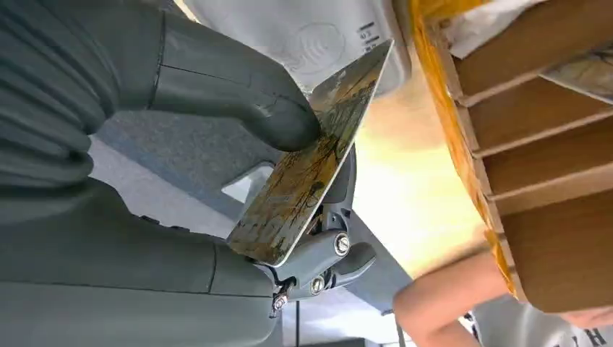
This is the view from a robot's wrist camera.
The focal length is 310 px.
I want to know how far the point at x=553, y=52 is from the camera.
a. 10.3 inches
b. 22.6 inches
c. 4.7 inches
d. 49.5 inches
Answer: c. 4.7 inches
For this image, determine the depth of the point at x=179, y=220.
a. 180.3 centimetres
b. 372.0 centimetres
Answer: a. 180.3 centimetres
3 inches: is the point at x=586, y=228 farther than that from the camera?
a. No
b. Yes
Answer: b. Yes
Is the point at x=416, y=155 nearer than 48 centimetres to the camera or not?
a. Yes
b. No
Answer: a. Yes
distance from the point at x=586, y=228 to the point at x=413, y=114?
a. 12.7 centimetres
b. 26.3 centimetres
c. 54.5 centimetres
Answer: a. 12.7 centimetres
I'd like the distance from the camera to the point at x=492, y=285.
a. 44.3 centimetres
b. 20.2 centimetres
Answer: a. 44.3 centimetres
